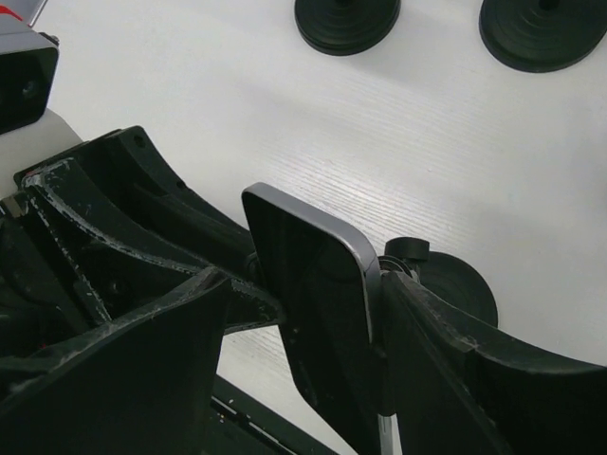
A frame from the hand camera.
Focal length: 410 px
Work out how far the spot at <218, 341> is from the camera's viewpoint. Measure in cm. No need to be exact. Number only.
13
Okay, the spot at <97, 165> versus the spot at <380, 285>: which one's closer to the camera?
spot at <380, 285>
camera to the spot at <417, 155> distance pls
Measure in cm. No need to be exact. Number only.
40
